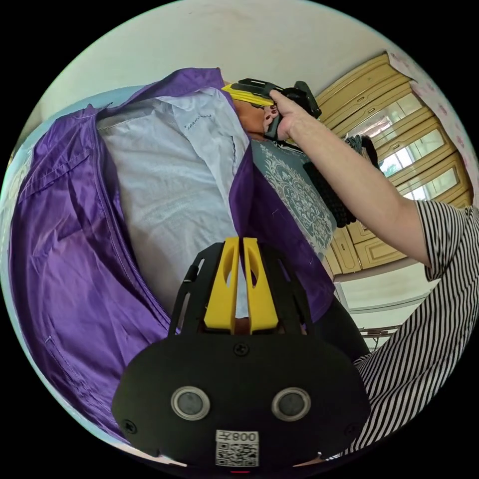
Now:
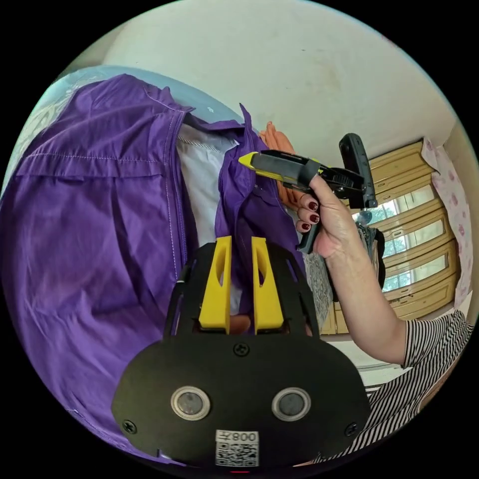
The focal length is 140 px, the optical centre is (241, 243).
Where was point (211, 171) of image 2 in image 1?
[133, 135]
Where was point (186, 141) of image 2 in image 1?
[109, 127]
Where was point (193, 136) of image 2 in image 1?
[114, 121]
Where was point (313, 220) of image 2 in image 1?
moved
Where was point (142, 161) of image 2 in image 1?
[80, 155]
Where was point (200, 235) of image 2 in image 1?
[122, 176]
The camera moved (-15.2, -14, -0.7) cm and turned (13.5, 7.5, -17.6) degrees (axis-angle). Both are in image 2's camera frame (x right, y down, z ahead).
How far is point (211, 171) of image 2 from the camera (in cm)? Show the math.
Match in image 1: (133, 135)
Lens distortion: too large to triangulate
Depth ≈ 25.8 cm
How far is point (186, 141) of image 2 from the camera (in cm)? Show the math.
Match in image 1: (109, 127)
Lens distortion: too large to triangulate
Depth ≈ 21.5 cm
